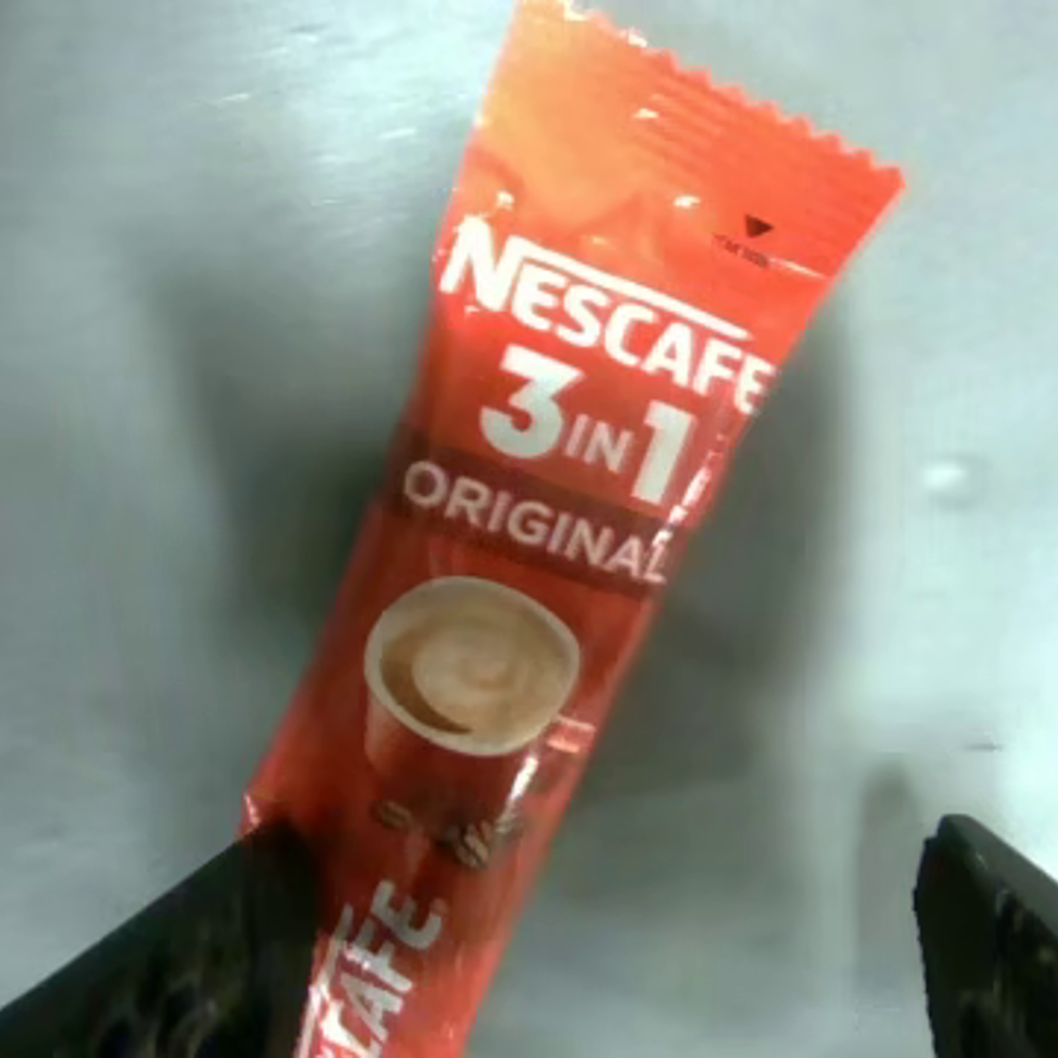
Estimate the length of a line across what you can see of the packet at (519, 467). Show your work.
True size: about 8.1 cm
Opposite edges: (320, 860), (713, 87)
Size in pixels = sqrt((713 - 320)^2 + (860 - 87)^2) = 867 px
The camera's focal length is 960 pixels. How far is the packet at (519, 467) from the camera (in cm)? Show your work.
Distance from the camera = focal length * true size / size in pixels = 960 * 8.1 / 867 = 9.0 cm
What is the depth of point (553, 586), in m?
0.088
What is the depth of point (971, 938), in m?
0.080
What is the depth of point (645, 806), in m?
0.107
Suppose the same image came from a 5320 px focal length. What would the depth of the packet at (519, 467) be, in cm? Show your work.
Distance from the camera = focal length * true size / size in pixels = 5320 * 8.1 / 867 = 49.7 cm
